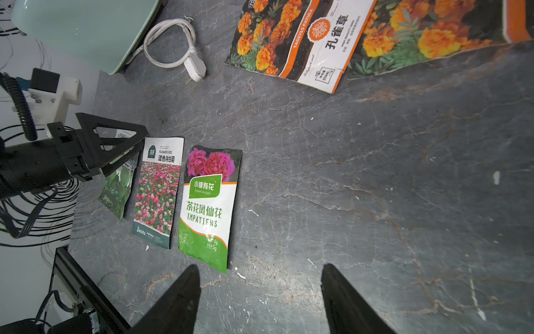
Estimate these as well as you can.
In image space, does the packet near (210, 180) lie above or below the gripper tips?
The packet near (210, 180) appears above the gripper tips in the picture.

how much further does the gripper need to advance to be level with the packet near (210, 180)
164 millimetres ahead.

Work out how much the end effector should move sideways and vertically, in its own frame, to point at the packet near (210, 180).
The gripper should go 74 millimetres to the left and 46 millimetres down.

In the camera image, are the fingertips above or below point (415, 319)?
In the camera image, the fingertips are above point (415, 319).

